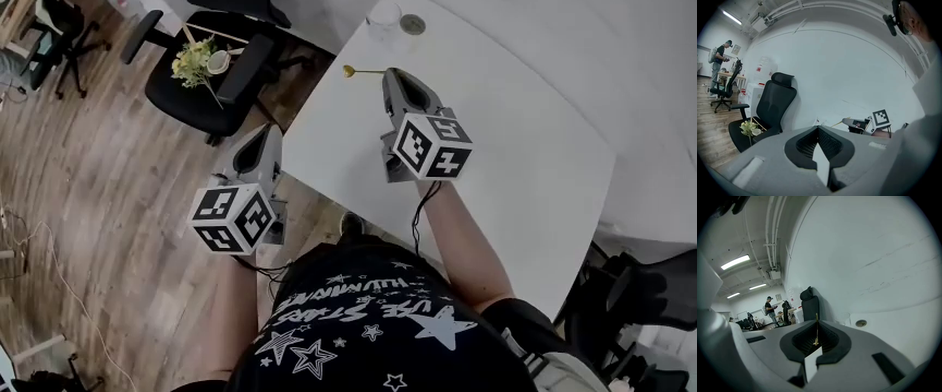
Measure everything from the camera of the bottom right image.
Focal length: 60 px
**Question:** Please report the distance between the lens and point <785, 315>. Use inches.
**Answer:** Around 68.7 inches.

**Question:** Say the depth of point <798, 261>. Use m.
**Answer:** Approximately 1.015 meters.

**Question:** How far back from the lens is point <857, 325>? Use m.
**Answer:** Somewhere near 0.280 meters.

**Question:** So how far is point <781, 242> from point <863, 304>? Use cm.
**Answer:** approx 292.7 centimeters

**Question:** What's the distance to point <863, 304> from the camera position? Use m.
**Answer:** 0.354 meters.

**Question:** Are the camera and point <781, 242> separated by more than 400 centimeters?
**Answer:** no

